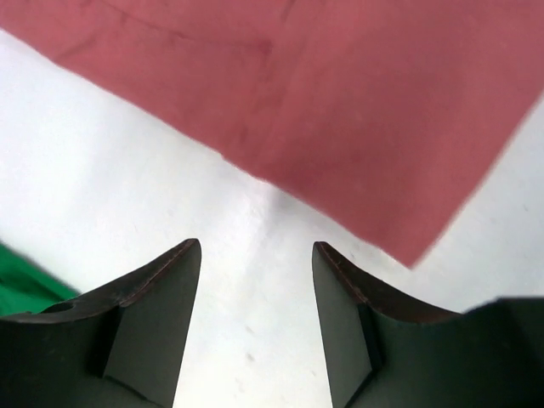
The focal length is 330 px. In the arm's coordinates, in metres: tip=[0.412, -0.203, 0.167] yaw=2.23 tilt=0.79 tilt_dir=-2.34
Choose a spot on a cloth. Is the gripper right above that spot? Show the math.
Cloth: pixel (375, 108)
Going straight down, the gripper lands at: (286, 211)
Offset right in the image ≈ 0.067 m
Offset up in the image ≈ 0.081 m
Image right, in the arm's axes = (cos(yaw), sin(yaw)) = (cos(2.23), sin(2.23)) = (-0.612, 0.790)
Image up, in the arm's axes = (-sin(yaw), cos(yaw)) = (-0.790, -0.612)
Move = offset right * image right + offset up * image up = 0.067 * (-0.612, 0.790) + 0.081 * (-0.790, -0.612) = (-0.105, 0.003) m
New position = tip + move = (0.412, -0.203) + (-0.105, 0.003) = (0.307, -0.200) m
Distance to move = sqrt((-0.105)^2 + 0.003^2) = 0.105 m
Lined up (within 0.02 m)? 0.105 >= 0.02, so no
